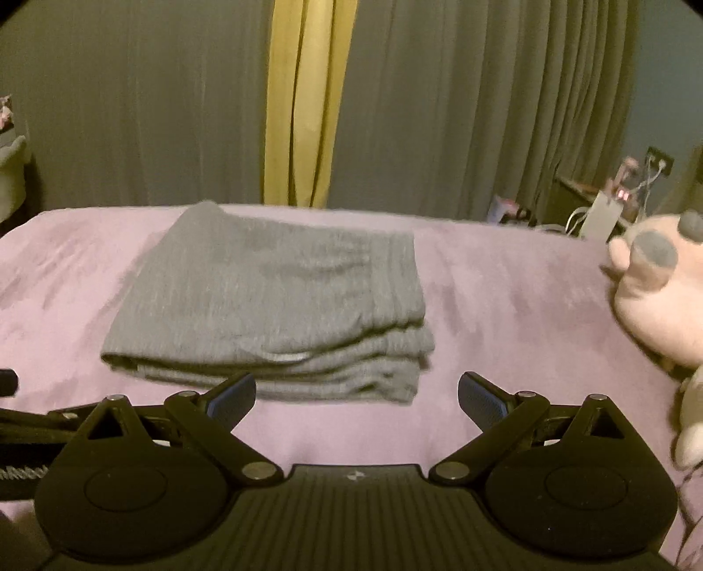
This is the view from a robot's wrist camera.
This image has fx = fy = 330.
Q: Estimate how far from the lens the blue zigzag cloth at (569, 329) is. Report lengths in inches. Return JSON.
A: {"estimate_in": null}
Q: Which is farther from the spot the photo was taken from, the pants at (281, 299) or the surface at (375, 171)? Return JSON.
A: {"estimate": "surface at (375, 171)"}
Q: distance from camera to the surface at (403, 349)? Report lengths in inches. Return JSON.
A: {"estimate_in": 11.6}
